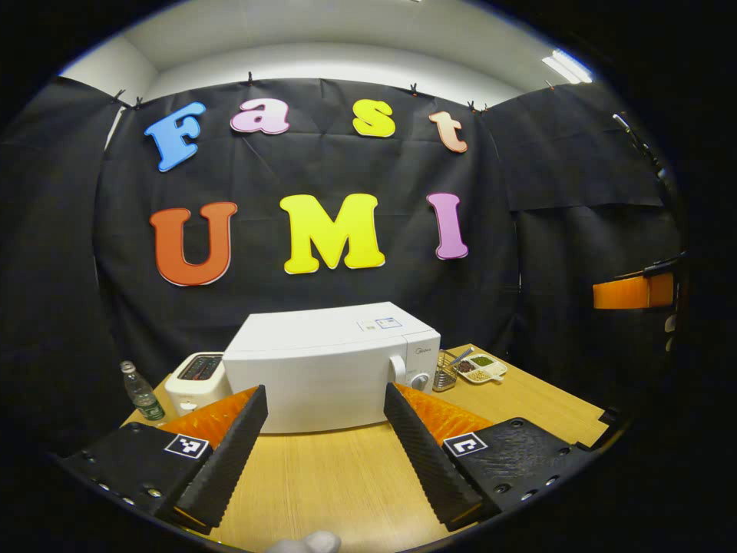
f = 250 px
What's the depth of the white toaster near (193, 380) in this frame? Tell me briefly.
Roughly 331 mm.
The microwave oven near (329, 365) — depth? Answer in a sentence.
The microwave oven near (329, 365) sits about 364 mm away.
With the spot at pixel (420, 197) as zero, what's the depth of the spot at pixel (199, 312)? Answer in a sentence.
That's about -253 mm.
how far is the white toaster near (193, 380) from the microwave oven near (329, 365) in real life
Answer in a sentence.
It comes to 266 mm.
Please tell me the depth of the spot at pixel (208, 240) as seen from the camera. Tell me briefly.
621 mm, roughly.
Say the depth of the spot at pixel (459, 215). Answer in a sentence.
The depth is 906 mm.
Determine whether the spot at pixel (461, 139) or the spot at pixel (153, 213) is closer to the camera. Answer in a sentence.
The spot at pixel (153, 213) is closer to the camera.
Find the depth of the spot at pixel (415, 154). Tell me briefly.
About 857 mm.
